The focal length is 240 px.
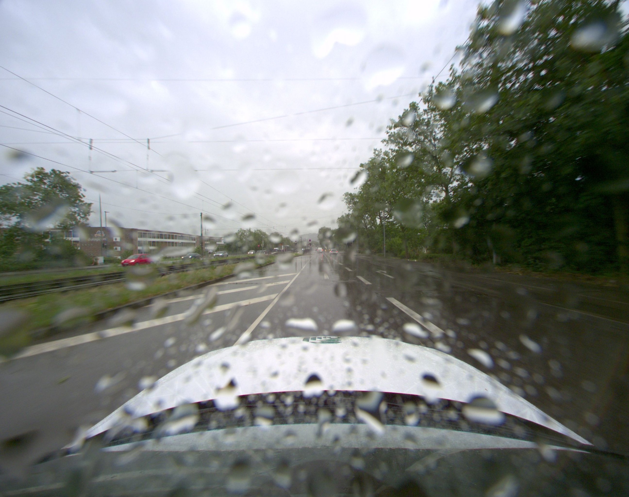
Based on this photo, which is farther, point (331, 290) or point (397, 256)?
point (397, 256)

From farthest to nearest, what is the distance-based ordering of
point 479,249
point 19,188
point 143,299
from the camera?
1. point 19,188
2. point 479,249
3. point 143,299

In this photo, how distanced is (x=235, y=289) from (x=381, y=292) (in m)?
5.40

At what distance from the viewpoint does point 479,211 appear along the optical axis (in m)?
13.0

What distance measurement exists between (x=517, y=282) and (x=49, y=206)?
129ft

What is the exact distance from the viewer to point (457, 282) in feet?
32.1

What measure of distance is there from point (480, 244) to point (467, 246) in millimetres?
1604

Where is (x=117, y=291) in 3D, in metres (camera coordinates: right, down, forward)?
(-6.09, 1.33, 7.10)

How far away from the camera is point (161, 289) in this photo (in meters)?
7.68

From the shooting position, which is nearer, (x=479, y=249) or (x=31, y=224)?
(x=479, y=249)

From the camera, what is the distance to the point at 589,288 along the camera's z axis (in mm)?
7130

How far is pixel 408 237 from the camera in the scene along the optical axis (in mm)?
27784

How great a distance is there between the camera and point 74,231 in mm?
29256

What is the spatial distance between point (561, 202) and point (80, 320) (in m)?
15.9

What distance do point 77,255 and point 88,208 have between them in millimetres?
6088

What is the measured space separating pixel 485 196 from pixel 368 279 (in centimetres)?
733

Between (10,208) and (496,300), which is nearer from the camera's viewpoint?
(496,300)

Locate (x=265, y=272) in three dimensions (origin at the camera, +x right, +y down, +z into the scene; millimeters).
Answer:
(-4505, 2112, 19699)

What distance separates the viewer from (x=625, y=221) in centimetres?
781

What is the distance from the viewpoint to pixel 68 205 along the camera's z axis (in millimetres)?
28632

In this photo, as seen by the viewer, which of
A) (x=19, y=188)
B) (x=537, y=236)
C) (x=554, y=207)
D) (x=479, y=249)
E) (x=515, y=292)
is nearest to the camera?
(x=515, y=292)

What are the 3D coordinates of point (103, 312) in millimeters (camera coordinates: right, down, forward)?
(-4869, 1446, 5309)

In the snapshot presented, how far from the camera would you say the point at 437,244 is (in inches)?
747
